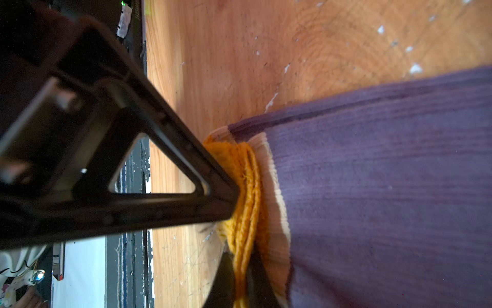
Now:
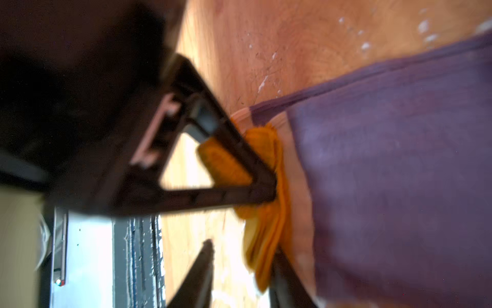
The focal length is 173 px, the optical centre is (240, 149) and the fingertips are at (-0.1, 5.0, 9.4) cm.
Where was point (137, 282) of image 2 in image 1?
[128, 297]
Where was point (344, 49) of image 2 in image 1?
[382, 70]
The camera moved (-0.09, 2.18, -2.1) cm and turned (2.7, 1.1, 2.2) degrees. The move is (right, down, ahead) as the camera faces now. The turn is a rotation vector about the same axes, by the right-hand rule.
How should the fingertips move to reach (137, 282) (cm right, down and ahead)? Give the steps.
Match in image 1: (128, 297)
Lens distortion: small
With the camera's turn undone = (128, 297) rotated by (-2.7, -1.1, -2.2) degrees = (124, 318)
Shift in y = 318 - 282 = 36 px
Pixels from centre = 318 - 149 = 169 px
Depth = (focal length * move down - pixels from centre * move ahead) / shift = (173 * 2.18 - 169 * (-2.1)) / 36 = (377.14 - (-354.9)) / 36 = 732.04 / 36 = 20.3 cm
Right of the camera ~ -12.1 cm
Down from the camera ~ 14.7 cm
Offset = (right, down, depth) - fingertips = (-12.1, 14.7, 20.3) - (-0.1, 5.0, 9.4) = (-12.0, 9.7, 10.9) cm
Would the fingertips close on that exact spot? no
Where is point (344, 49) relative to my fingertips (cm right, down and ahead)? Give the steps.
Match in image 1: (382, 70)
Lens distortion: small
With the camera's turn undone = (382, 70) rotated by (-2.7, -1.1, -2.2) degrees = (371, 76)
Shift in x = 371 - 344 = 27 px
Pixels from centre = 371 - 240 = 131 px
Depth = (focal length * move right - pixels from centre * move ahead) / shift = (173 * (-0.09) - 131 * (-2.1)) / 27 = (-15.57 - (-275.1)) / 27 = 259.53 / 27 = 9.6 cm
Right of the camera ~ 5.8 cm
Down from the camera ~ -5.2 cm
Offset = (right, down, depth) - fingertips = (5.8, -5.2, 9.6) - (-0.1, 5.0, 9.4) = (5.9, -10.2, 0.2) cm
Would the fingertips close on that exact spot? no
